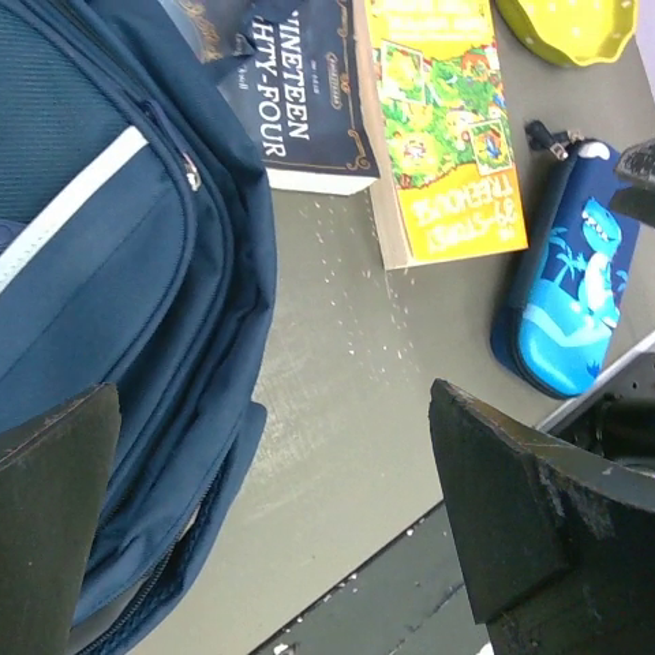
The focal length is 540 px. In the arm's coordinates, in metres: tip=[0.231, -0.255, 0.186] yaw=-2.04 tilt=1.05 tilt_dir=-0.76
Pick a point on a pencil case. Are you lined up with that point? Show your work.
Pencil case: at (556, 321)
Spot straight below the gripper: (176, 394)
Error right in the picture ≈ 0.306 m
Error up in the picture ≈ 0.052 m
Picture right, in the arm's axes = (cos(yaw), sin(yaw)) = (cos(-2.04), sin(-2.04)) = (-0.452, -0.892)
Picture up, in the arm's axes = (-sin(yaw), cos(yaw)) = (0.892, -0.452)
Move = error right × picture right + error up × picture up = 0.306 × (-0.452, -0.892) + 0.052 × (0.892, -0.452) = (-0.092, -0.296) m
Target = tip + move = (0.231, -0.255) + (-0.092, -0.296) = (0.139, -0.551) m
Distance to move = √((-0.092)² + (-0.296)²) = 0.310 m
Lined up (within 0.02 m)? 0.310 ≥ 0.02, so no
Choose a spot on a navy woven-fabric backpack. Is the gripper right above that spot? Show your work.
Navy woven-fabric backpack: at (49, 205)
Spot straight below the gripper: (176, 394)
Error right in the picture ≈ -0.055 m
Error up in the picture ≈ 0.073 m
Picture right, in the arm's axes = (cos(yaw), sin(yaw)) = (cos(-2.04), sin(-2.04)) = (-0.452, -0.892)
Picture up, in the arm's axes = (-sin(yaw), cos(yaw)) = (0.892, -0.452)
Move = error right × picture right + error up × picture up = -0.055 × (-0.452, -0.892) + 0.073 × (0.892, -0.452) = (0.090, 0.016) m
Target = tip + move = (0.231, -0.255) + (0.090, 0.016) = (0.321, -0.239) m
Distance to move = √(0.090² + 0.016²) = 0.091 m
Lined up (within 0.02 m)? 0.091 ≥ 0.02, so no
